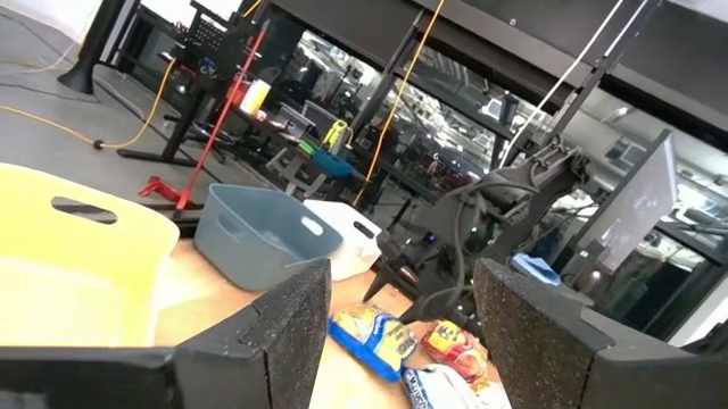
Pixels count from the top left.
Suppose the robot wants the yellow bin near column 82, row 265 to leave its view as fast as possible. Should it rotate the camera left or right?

Right

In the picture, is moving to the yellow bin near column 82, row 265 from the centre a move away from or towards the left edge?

Towards

